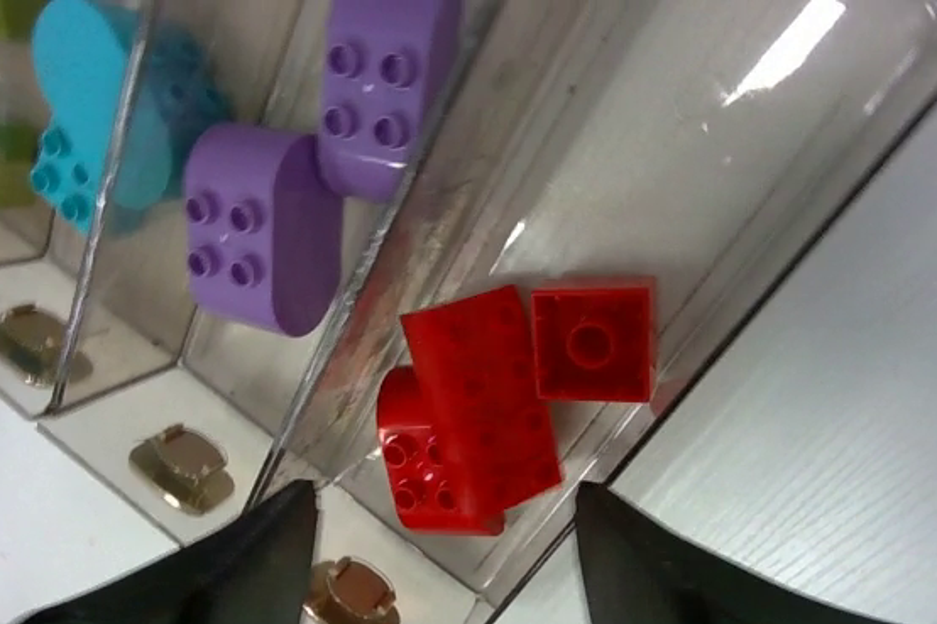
Question: A scanner reads this picture one horizontal line at a time, beginning with the top line. Which of the purple brick located at (264, 215) or the red lego located at (594, 333) does it reach first?
Answer: The purple brick.

Question: If the picture were flipped upside down, would the red lego located at (594, 333) be above the purple brick located at (264, 215)?
Answer: Yes.

Question: Taking x as the pixel column, increasing rightward, which object would argmax over x return: the purple brick located at (264, 215) or the red lego located at (594, 333)?
Answer: The red lego.

